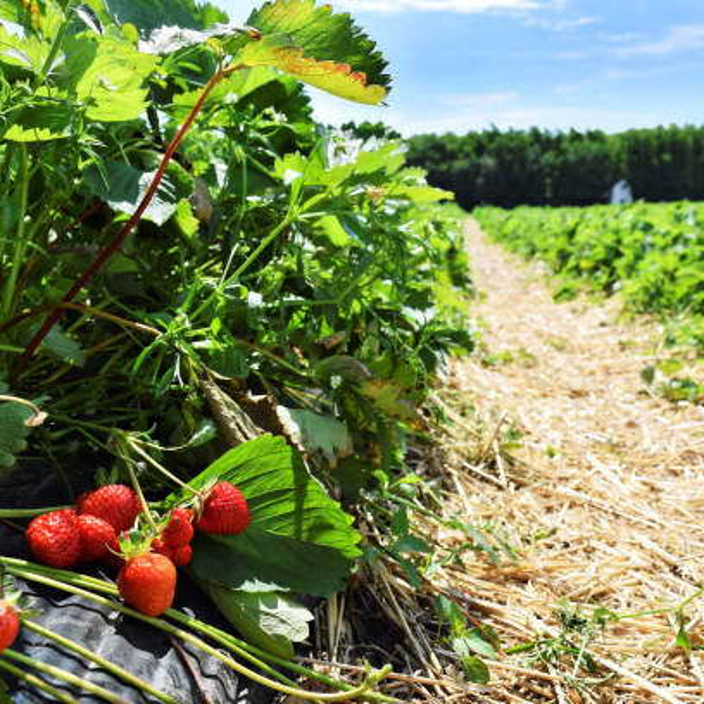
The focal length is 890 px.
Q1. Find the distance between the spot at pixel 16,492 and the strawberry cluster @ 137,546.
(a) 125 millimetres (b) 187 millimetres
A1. (a)

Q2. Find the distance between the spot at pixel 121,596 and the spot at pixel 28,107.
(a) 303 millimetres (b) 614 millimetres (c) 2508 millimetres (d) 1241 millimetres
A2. (a)

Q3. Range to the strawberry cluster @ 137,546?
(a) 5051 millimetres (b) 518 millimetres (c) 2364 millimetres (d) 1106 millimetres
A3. (b)

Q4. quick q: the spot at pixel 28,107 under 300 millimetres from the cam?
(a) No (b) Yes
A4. (a)

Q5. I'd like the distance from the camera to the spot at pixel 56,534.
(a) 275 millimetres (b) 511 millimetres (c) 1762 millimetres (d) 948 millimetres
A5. (b)

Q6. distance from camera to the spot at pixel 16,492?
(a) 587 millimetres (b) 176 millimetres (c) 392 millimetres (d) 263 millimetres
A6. (a)

